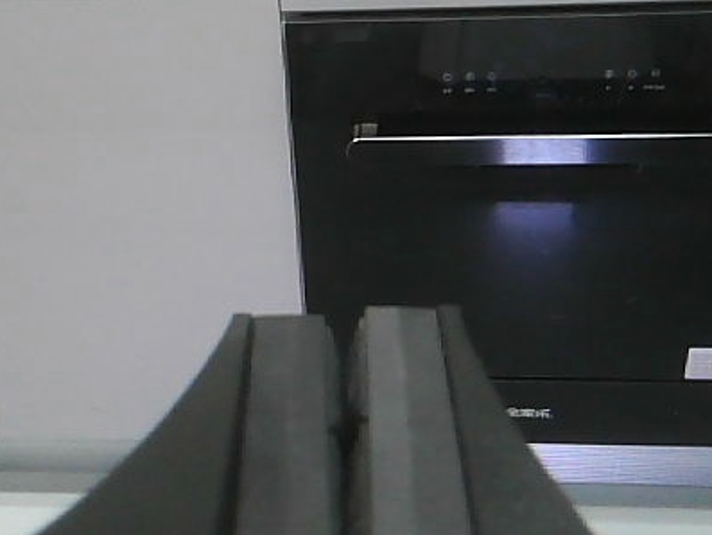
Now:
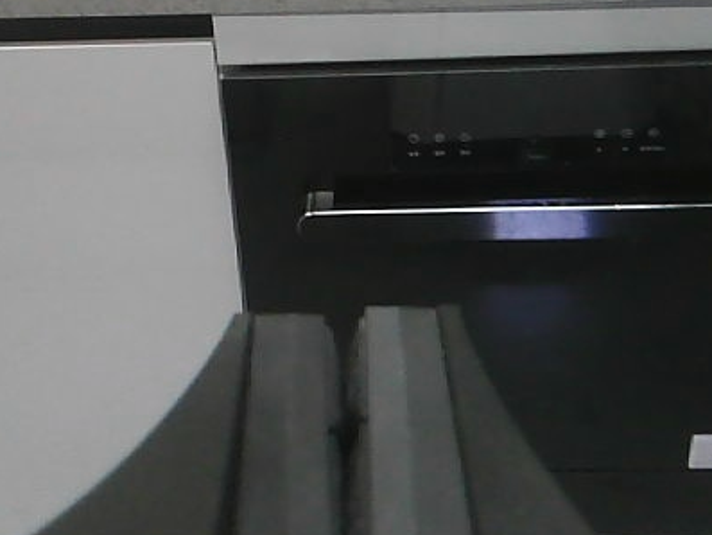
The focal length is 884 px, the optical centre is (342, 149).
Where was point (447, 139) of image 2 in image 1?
[476, 77]
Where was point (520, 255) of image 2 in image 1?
[539, 181]
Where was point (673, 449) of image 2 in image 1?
[671, 361]
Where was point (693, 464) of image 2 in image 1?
[689, 375]
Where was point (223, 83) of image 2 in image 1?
[286, 27]
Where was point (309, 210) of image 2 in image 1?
[356, 137]
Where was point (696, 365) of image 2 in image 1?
[693, 284]
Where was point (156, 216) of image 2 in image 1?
[225, 143]
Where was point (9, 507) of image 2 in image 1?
[88, 404]
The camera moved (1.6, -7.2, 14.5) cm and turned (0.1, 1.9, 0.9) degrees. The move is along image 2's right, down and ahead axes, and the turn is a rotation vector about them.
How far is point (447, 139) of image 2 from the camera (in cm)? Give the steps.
Same point in image 1: (476, 77)
Lens distortion: small
With the camera's turn undone = (476, 77) rotated by (-0.1, -1.9, -0.9) degrees = (445, 77)
Parallax in y = 77 − 139 = -62 px
Pixels from centre = 77 − 149 = -72 px
Depth = (focal length × move down − pixels from centre × move ahead) / parallax = (884 × (-7.2) − (-72) × 14.5) / (-62) = (-6364.8 − (-1044)) / (-62) = -5320.8 / (-62) = 85.8 cm
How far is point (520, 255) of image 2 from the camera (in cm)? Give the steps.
Same point in image 1: (539, 181)
Lens distortion: small
With the camera's turn undone = (539, 181) rotated by (-0.1, -1.9, -0.9) degrees = (509, 179)
Parallax in y = 179 − 255 = -76 px
Pixels from centre = 179 − 149 = 30 px
Depth = (focal length × move down − pixels from centre × move ahead) / parallax = (884 × (-7.2) − 30 × 14.5) / (-76) = (-6364.8 − 435) / (-76) = -6799.8 / (-76) = 89.5 cm
